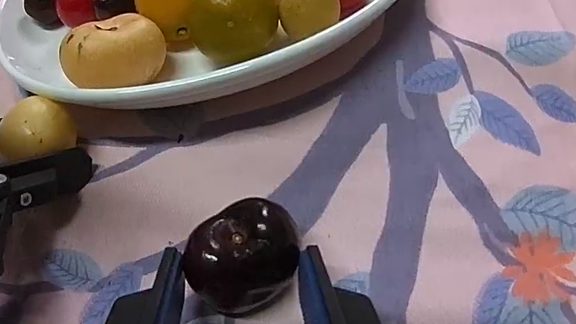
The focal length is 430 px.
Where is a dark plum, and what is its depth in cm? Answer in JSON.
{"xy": [243, 254], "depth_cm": 11.2}
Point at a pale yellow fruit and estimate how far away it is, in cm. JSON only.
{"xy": [120, 51], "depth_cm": 16.3}
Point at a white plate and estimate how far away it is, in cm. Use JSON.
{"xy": [25, 45], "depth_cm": 21.6}
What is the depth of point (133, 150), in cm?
17.9
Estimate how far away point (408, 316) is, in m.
0.118
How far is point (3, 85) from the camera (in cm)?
22.9
